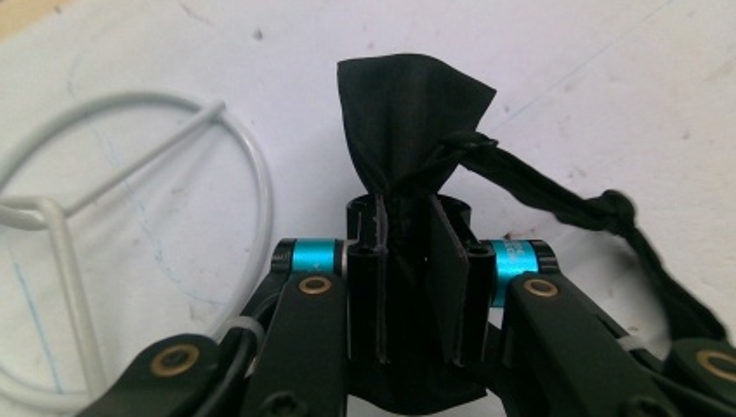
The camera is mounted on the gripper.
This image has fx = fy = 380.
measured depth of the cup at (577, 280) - no cup in view
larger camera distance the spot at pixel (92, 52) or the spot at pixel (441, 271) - the spot at pixel (92, 52)
